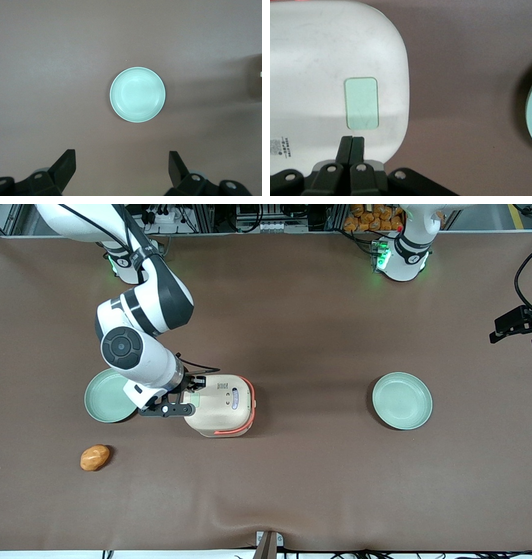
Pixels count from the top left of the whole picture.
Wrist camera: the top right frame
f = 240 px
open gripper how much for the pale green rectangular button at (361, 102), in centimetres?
around 2.6 centimetres

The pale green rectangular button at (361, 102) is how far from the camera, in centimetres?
around 18.8 centimetres

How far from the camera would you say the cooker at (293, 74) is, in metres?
around 0.183 metres

